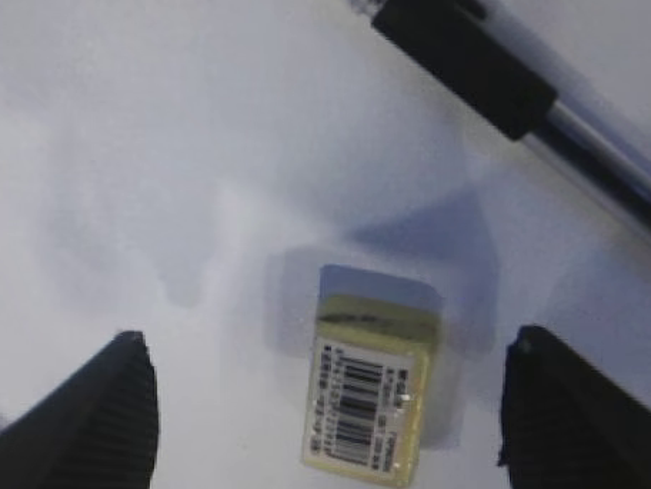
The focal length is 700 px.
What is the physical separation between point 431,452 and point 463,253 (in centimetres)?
4.5

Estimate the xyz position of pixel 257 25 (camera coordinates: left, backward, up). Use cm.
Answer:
(1.2, -12.0, 3.8)

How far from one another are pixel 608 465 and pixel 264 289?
0.247 feet

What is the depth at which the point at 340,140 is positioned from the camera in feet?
0.407

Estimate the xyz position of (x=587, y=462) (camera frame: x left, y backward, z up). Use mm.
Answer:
(-32, -87, -26)

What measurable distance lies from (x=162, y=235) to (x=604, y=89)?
0.086 meters

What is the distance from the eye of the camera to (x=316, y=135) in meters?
0.125

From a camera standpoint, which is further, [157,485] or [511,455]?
[157,485]

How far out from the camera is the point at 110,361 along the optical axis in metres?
0.104

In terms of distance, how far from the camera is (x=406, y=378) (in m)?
0.128

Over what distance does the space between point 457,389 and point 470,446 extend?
1.3 centimetres

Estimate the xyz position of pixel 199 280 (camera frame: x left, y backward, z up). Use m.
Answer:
(0.026, -0.143, -0.007)

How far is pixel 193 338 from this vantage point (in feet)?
0.487

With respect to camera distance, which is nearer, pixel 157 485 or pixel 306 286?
pixel 306 286

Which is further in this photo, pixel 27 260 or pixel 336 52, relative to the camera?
pixel 27 260

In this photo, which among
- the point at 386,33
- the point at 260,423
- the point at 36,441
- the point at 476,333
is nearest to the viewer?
the point at 36,441

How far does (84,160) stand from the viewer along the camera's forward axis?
0.138 m

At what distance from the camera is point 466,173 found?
0.397 ft

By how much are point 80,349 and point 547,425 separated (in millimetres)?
102

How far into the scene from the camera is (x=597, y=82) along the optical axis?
110 millimetres

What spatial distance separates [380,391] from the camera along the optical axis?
5.11 inches

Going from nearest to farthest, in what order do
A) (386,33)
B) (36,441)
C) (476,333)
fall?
(36,441)
(386,33)
(476,333)

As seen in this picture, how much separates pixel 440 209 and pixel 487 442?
0.162ft
